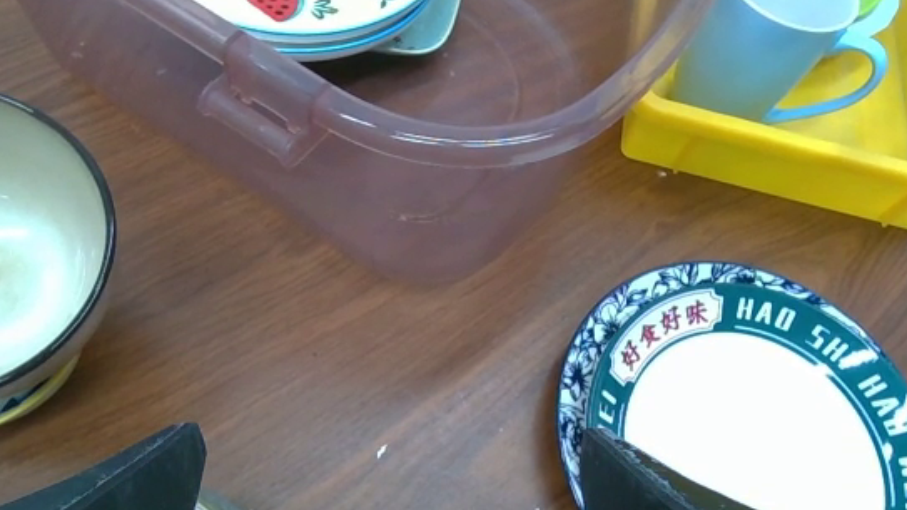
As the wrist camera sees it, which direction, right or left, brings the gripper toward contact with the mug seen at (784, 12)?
right

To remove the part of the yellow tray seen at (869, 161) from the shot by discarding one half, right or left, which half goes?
right

